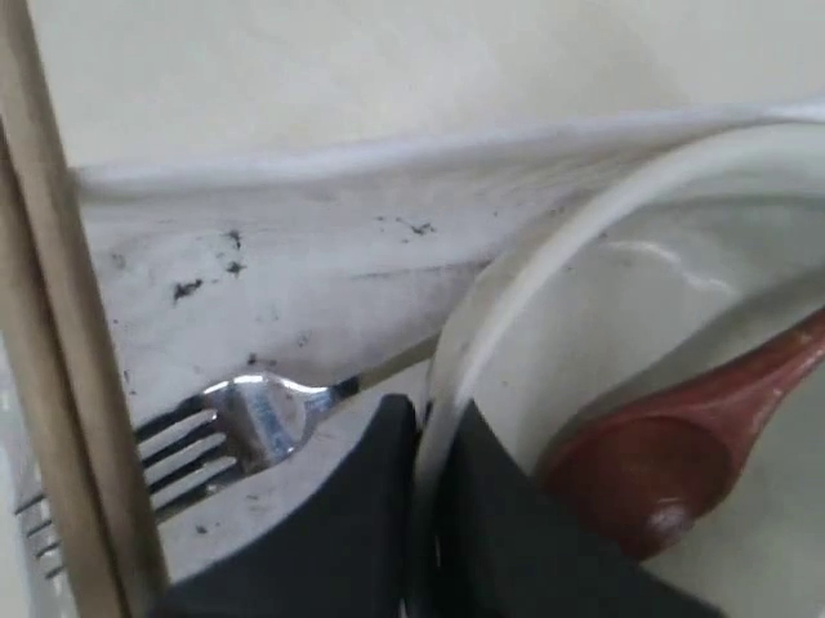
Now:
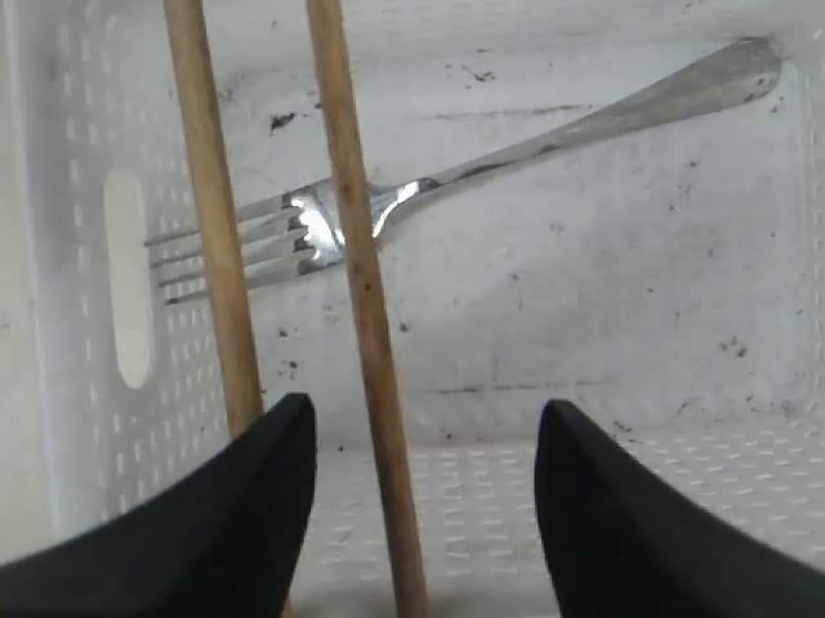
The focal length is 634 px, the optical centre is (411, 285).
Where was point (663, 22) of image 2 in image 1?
[615, 164]
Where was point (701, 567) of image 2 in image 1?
on the gripper
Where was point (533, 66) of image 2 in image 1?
[475, 215]
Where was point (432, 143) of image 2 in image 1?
[366, 305]
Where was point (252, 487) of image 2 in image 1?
on the gripper
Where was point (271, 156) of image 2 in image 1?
[176, 330]
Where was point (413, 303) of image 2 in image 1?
hidden
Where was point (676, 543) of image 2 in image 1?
on the gripper
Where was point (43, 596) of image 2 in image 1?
on the gripper
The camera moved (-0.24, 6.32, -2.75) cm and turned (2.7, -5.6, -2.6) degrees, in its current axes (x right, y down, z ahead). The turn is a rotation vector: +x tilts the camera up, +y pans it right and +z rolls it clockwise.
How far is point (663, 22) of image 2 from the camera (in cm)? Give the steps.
Same point in image 1: (615, 164)
Lens distortion: small
With the camera's turn undone = (615, 164) rotated by (-2.7, 5.6, 2.6) degrees = (689, 202)
Parallax in y = 202 - 22 = 180 px
Pixels from centre = 202 - 285 = -83 px
Depth = (focal length · move down - pixels from centre · move ahead) / parallax = (634 · 6.32 - (-83) · (-2.75)) / 180 = (4006.88 - 228.25) / 180 = 3778.63 / 180 = 21.0 cm
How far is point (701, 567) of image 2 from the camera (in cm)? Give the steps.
Same point in image 1: it moves with the camera, so can't triangulate
Estimated depth ≈ 6.5 cm
